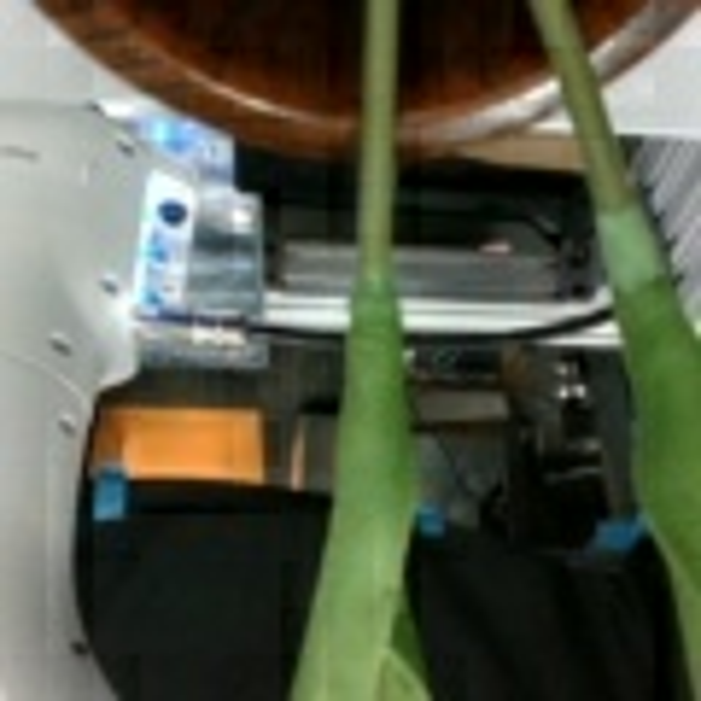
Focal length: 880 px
Between the vase located at x=365, y=73 and the surface at x=516, y=516, the nearer to the camera turns out to be the vase located at x=365, y=73.
Looking through the camera, the surface at x=160, y=84 is about 0.12 m away.
From the surface at x=441, y=645 to the vase located at x=365, y=73 it is 1.04 m.
In camera coordinates, the surface at x=347, y=219 has a depth of 1.64 m.
Straight-line distance, the surface at x=113, y=32 to the surface at x=160, y=84: 0.01 m.
Along the camera's viewing axis, the surface at x=441, y=645 is 1.08 m out.
Of the surface at x=674, y=90 and the surface at x=230, y=295, the more remote from the camera is the surface at x=230, y=295.
The camera sees the surface at x=113, y=32 at a depth of 0.11 m.
